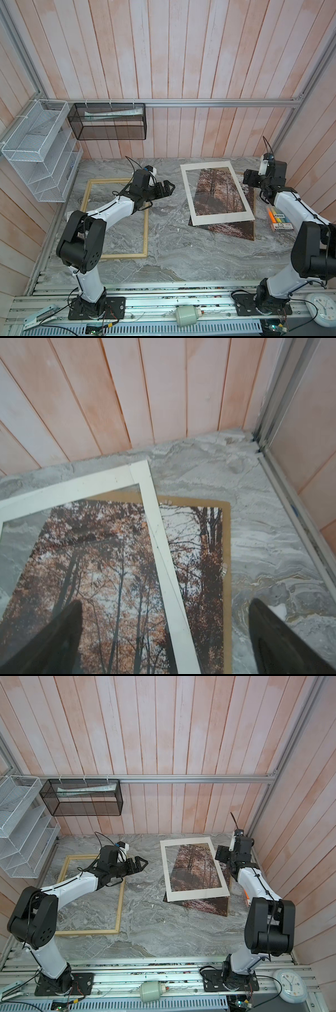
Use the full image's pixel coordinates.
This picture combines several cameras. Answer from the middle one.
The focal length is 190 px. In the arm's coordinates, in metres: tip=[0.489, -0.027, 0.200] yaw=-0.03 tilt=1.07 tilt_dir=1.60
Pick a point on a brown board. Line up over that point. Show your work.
Brown board: pixel (227, 542)
Where the gripper would land: (178, 627)
Gap right in the picture ≈ 0.078 m
Gap up in the picture ≈ 0.100 m
Picture right, in the arm's axes = (cos(yaw), sin(yaw)) = (cos(-0.03), sin(-0.03)) = (1.000, -0.030)
Picture up, in the arm's axes = (-sin(yaw), cos(yaw)) = (0.030, 1.000)
Move = gap right × picture right + gap up × picture up = 0.078 × (1.000, -0.030) + 0.100 × (0.030, 1.000) = (0.081, 0.098) m
New position = tip + move = (0.489, -0.027) + (0.081, 0.098) = (0.570, 0.071) m
Length of the move = √(0.081² + 0.098²) = 0.127 m
Lined up to begin with (within 0.02 m)? 0.127 ≥ 0.02, so no
